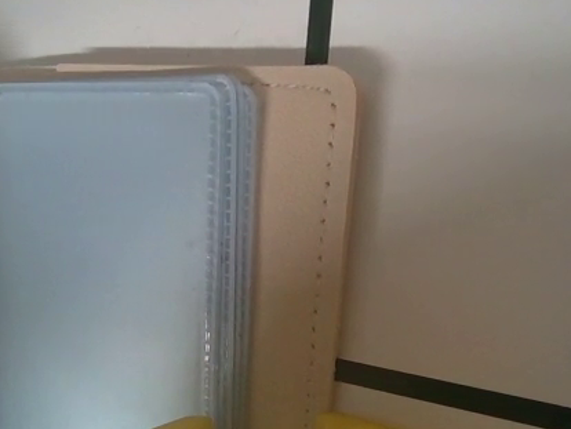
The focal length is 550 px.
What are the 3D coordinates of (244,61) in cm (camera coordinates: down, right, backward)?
(-2.6, -0.7, -9.5)

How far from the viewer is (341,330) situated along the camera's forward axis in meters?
0.090

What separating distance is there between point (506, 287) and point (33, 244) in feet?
0.280

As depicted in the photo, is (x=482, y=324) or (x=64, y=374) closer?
(x=482, y=324)

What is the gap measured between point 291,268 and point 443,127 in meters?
0.031

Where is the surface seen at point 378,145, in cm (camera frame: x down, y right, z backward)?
(-1.1, 1.4, -8.7)

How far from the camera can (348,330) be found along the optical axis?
0.090m

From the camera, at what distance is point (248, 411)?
0.298ft

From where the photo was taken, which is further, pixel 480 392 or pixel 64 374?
pixel 64 374

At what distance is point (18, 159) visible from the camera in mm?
103

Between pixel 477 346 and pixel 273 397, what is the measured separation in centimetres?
3.3

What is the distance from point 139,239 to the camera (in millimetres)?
95

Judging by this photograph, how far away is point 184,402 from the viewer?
0.311 feet

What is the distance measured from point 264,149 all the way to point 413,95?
24 mm

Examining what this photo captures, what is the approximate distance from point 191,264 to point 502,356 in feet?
0.168

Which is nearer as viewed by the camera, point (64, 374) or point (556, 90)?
point (556, 90)

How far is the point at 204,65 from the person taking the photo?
0.097 m

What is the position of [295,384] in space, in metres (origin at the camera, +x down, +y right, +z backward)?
(0.028, 0.002, -0.089)

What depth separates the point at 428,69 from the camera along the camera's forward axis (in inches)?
3.30

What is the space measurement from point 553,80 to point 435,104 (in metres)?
0.016

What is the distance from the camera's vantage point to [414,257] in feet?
0.281
